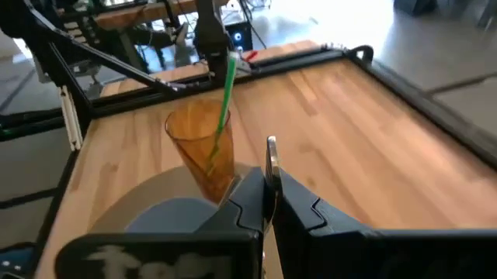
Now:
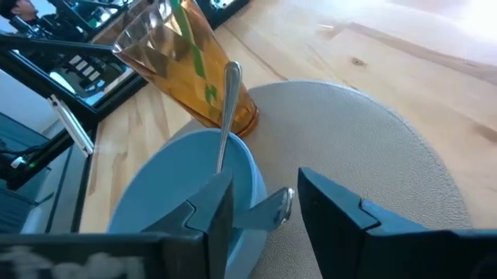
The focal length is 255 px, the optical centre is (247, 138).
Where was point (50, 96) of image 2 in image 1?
[62, 86]
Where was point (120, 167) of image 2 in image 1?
[108, 178]
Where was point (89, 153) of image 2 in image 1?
[76, 148]
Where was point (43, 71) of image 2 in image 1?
[66, 65]
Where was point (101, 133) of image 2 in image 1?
[93, 133]
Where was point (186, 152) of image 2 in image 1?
[183, 207]
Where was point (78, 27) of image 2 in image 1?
out of view
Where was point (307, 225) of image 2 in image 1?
on the gripper
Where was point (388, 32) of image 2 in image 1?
[335, 170]
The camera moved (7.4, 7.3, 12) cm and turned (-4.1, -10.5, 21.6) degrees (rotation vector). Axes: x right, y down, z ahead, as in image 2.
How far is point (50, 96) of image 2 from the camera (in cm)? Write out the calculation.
Same point in image 1: (62, 86)
Lens distortion: small
Corrected for the turn = (62, 86) rotated by (4.1, 10.5, -21.6) degrees = (115, 131)
Disparity in x = 115 - 50 = 65 px
Pixels from centre = 115 - 247 = -132 px
Depth = (focal length * move right - pixels from centre * move ahead) / disparity = (255 * 7.4 - (-132) * 12) / 65 = (1887 - (-1584)) / 65 = 3471 / 65 = 53.4 cm
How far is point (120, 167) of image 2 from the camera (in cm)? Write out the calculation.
Same point in image 1: (108, 178)
Lens distortion: small
Corrected for the turn = (108, 178) rotated by (4.1, 10.5, -21.6) degrees = (183, 194)
Disparity in x = 183 - 120 = 63 px
Pixels from centre = 183 - 247 = -64 px
Depth = (focal length * move right - pixels from centre * move ahead) / disparity = (255 * 7.4 - (-64) * 12) / 63 = (1887 - (-768)) / 63 = 2655 / 63 = 42.1 cm
